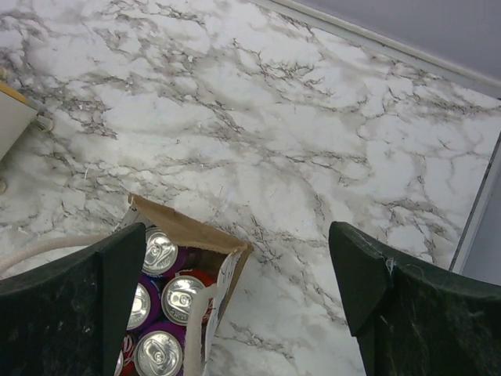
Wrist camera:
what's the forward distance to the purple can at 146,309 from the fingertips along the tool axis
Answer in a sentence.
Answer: Counting only the direction the gripper points, the purple can at 146,309 is ahead of the jaw tips by 0.037 metres.
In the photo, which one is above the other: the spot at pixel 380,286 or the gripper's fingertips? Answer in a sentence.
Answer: In the photo, the gripper's fingertips are above the spot at pixel 380,286.
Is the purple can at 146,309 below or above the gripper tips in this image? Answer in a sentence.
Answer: In the image, the purple can at 146,309 is below the gripper tips.
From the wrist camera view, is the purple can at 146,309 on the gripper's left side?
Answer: Yes
